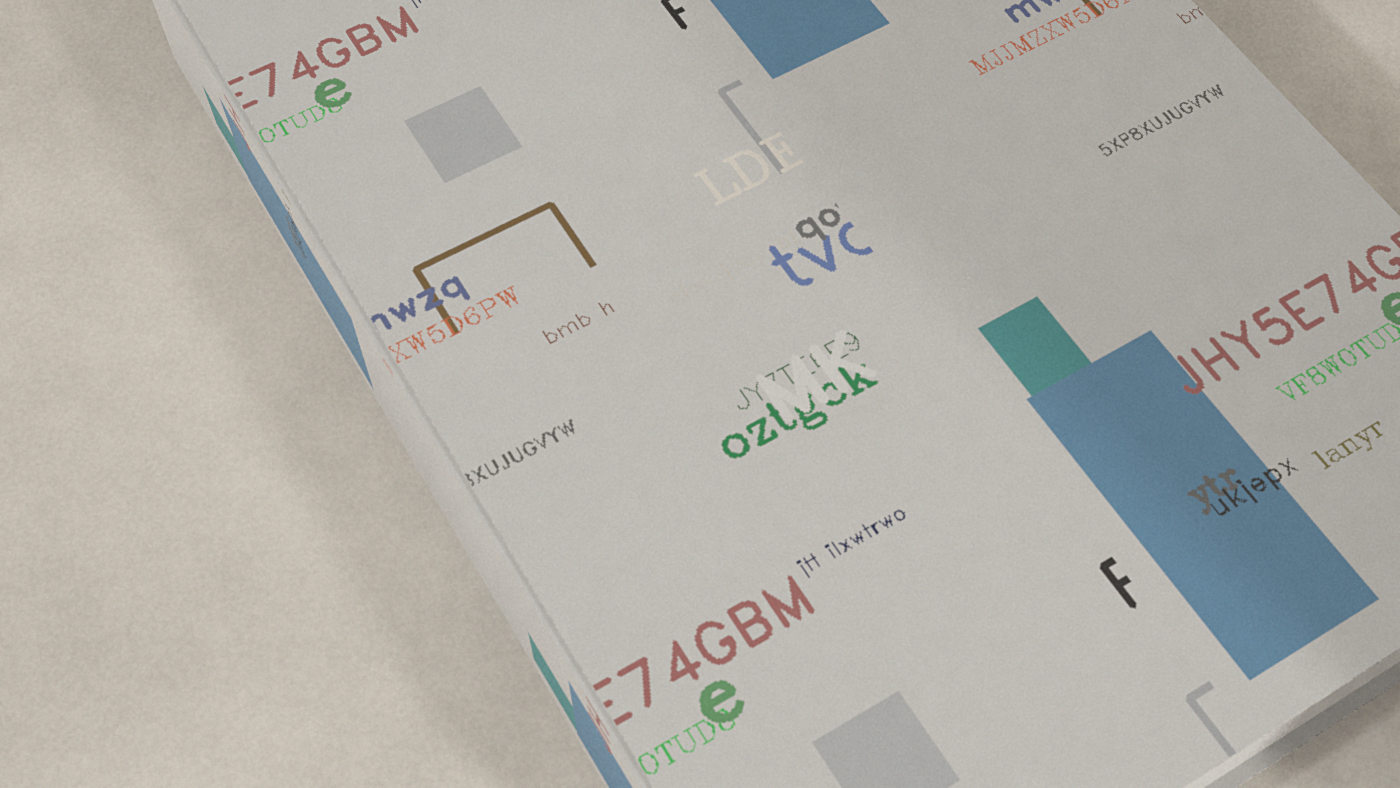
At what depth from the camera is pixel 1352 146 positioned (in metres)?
0.27

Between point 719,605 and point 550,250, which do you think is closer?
point 719,605

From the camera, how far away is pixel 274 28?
24.6 centimetres

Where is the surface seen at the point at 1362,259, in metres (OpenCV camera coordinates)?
(0.084, -0.017, 0.228)

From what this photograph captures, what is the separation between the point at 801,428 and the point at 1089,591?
0.04 meters

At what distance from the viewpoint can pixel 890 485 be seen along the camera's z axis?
0.696 feet

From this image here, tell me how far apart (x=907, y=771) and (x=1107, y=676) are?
0.03 metres

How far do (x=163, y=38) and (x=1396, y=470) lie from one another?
7.55 inches

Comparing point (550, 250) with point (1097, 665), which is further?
point (550, 250)

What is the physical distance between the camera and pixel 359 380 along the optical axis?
25.3 centimetres

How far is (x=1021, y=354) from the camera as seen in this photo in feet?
0.72

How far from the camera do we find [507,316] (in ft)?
0.73

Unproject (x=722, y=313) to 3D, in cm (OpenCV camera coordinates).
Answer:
(0.3, -1.0, 22.4)

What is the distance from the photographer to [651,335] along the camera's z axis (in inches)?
8.74

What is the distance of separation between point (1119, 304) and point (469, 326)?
0.08 m

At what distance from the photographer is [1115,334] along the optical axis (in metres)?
0.22

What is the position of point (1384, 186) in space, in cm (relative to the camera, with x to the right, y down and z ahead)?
(10.2, -3.1, 27.0)

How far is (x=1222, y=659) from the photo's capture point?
202 millimetres

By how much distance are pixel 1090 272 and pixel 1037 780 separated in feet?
0.22

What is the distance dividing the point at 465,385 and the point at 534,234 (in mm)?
23

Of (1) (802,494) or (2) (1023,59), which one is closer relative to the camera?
(1) (802,494)
